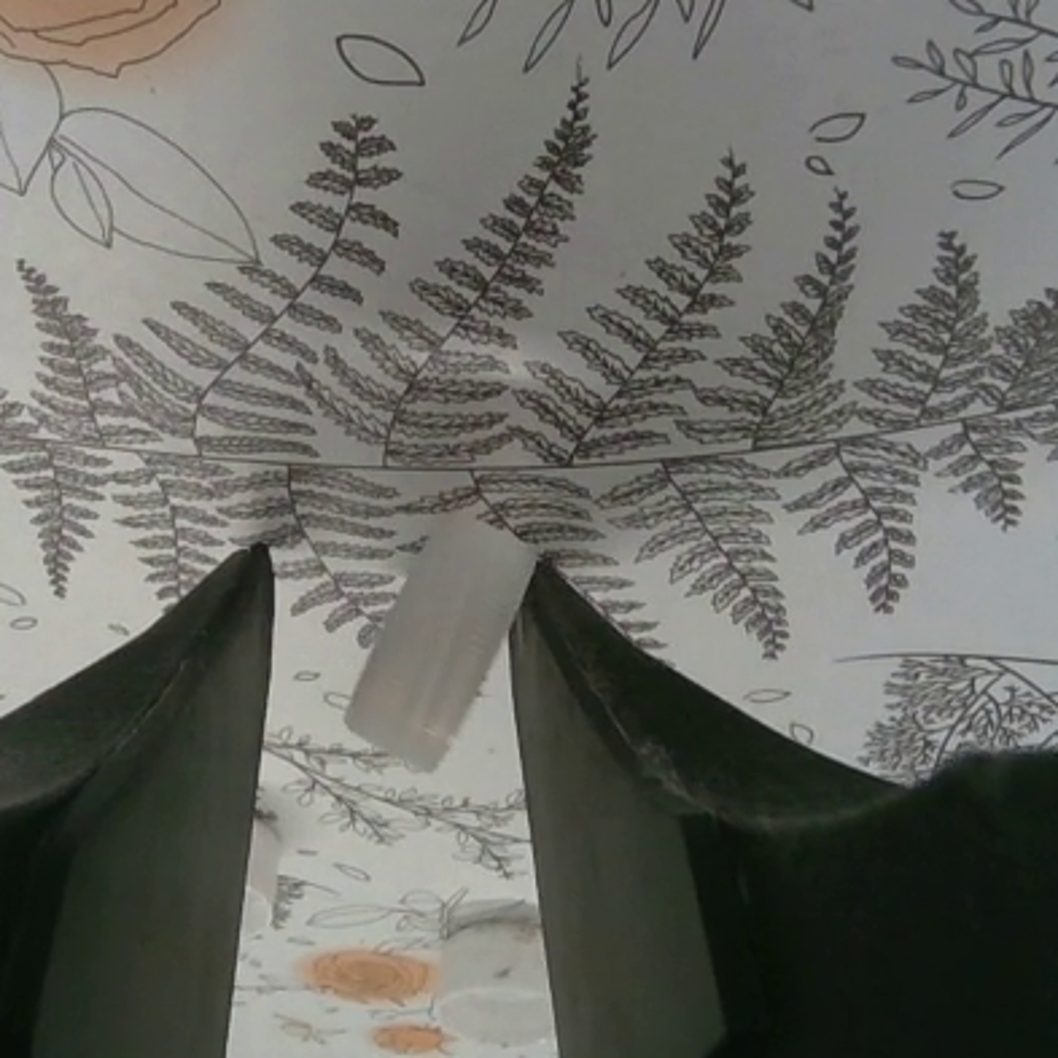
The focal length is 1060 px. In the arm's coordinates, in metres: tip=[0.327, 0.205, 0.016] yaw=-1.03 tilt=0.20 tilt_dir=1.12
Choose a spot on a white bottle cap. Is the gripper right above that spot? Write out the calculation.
White bottle cap: pixel (445, 625)
Where the gripper would land: (392, 553)
Gap right in the picture ~ 0.009 m
Gap up in the picture ~ -0.004 m
Picture right, in the arm's axes = (cos(yaw), sin(yaw)) = (cos(-1.03), sin(-1.03)) = (0.515, -0.857)
Picture up, in the arm's axes = (-sin(yaw), cos(yaw)) = (0.857, 0.515)
Move = gap right * picture right + gap up * picture up = 0.009 * (0.515, -0.857) + (-0.004) * (0.857, 0.515) = (0.001, -0.010) m
Goal = tip + move = (0.327, 0.205) + (0.001, -0.010) = (0.328, 0.195) m
Length of the move = sqrt(0.001**2 + (-0.010)**2) = 0.010 m
Lined up (within 0.02 m)? 0.010 < 0.02, so yes
